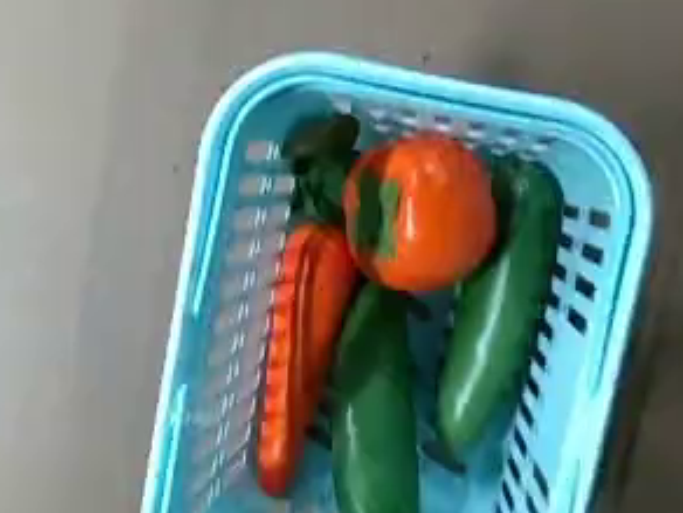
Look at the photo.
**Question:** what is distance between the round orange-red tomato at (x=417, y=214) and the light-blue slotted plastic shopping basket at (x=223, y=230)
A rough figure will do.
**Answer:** Around 102 mm, point to point.

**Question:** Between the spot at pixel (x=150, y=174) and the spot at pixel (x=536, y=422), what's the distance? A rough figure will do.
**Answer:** I get 270 mm.

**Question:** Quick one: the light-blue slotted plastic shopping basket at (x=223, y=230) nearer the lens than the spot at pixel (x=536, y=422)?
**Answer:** Yes

